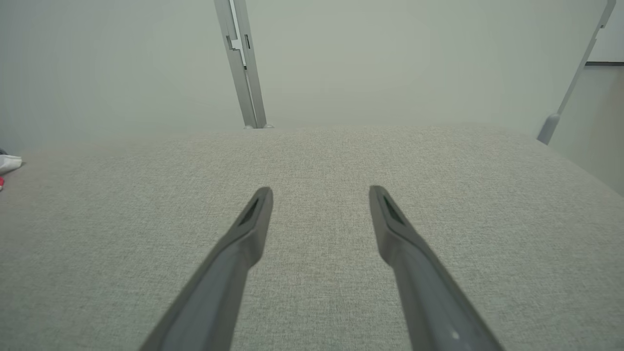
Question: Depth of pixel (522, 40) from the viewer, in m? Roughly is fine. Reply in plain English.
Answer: From the viewpoint of this photo, pixel (522, 40) is 0.64 m away.

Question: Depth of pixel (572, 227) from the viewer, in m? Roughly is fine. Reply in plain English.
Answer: From the viewpoint of this photo, pixel (572, 227) is 0.22 m away.

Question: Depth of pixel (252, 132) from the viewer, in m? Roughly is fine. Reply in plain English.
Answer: From the viewpoint of this photo, pixel (252, 132) is 0.45 m away.

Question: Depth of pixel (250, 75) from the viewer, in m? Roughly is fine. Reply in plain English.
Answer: From the viewpoint of this photo, pixel (250, 75) is 0.71 m away.

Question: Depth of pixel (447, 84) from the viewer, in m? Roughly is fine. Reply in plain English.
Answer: From the viewpoint of this photo, pixel (447, 84) is 0.71 m away.

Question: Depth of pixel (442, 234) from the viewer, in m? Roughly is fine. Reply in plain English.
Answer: From the viewpoint of this photo, pixel (442, 234) is 0.22 m away.

